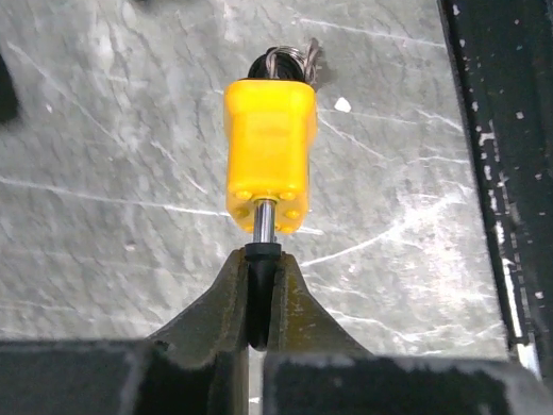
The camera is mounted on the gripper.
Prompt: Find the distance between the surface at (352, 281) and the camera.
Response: 29.6 centimeters

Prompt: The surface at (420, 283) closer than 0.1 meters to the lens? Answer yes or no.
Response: no

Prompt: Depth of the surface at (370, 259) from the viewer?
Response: 29.6 centimeters

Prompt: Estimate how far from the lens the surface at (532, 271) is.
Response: 29.7 centimeters

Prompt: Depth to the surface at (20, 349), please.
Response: 3.5 centimeters

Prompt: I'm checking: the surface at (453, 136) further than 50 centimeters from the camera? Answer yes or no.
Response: no

